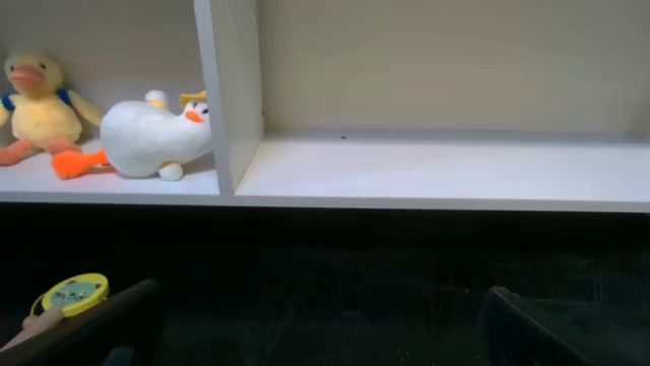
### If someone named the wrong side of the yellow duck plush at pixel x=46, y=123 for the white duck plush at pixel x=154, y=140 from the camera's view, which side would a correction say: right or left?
Right.

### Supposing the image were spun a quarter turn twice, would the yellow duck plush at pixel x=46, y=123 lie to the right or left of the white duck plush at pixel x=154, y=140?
Right.

